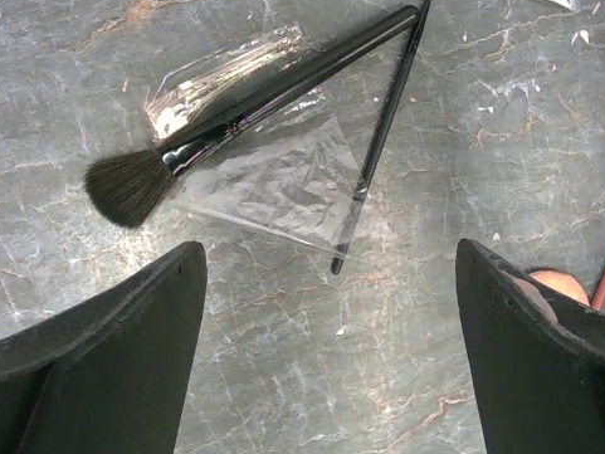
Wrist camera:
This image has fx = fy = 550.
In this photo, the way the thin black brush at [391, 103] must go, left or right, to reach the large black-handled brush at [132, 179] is left.
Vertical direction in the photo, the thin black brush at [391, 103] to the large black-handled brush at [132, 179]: down.
